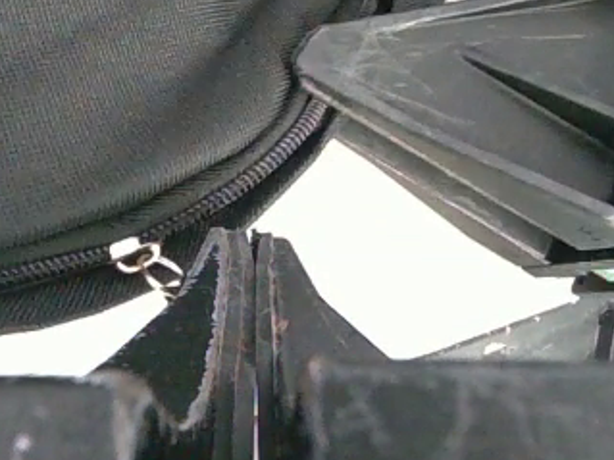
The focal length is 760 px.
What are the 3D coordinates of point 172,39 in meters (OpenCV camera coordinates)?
(-0.039, -0.056, 0.216)

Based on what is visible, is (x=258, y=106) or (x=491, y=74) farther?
(x=258, y=106)

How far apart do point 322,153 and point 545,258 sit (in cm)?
8.4

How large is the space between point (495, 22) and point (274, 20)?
85mm

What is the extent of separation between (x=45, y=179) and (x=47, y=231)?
0.015 metres

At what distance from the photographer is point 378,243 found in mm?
297

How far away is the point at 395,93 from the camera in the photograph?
0.164 m

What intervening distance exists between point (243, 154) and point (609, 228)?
115 mm

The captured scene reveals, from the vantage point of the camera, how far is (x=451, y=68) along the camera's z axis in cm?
16.6

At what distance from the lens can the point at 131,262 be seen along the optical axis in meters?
0.223

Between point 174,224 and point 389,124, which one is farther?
point 174,224

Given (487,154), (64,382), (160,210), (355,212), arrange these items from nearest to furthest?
(64,382) → (487,154) → (160,210) → (355,212)

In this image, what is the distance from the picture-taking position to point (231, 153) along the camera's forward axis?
23.3 cm

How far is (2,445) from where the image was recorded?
0.033 meters

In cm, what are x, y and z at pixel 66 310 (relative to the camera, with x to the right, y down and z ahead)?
(-6.7, 2.2, 20.9)

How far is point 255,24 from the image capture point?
0.230 metres

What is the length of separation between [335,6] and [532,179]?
115mm

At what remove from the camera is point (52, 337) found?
222mm

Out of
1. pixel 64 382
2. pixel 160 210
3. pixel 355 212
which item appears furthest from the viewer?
pixel 355 212

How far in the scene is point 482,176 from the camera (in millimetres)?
163

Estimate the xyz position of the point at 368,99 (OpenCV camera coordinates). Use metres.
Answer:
(0.013, -0.029, 0.163)

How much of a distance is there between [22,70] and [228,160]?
6.8 cm

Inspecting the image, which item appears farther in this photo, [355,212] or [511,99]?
[355,212]
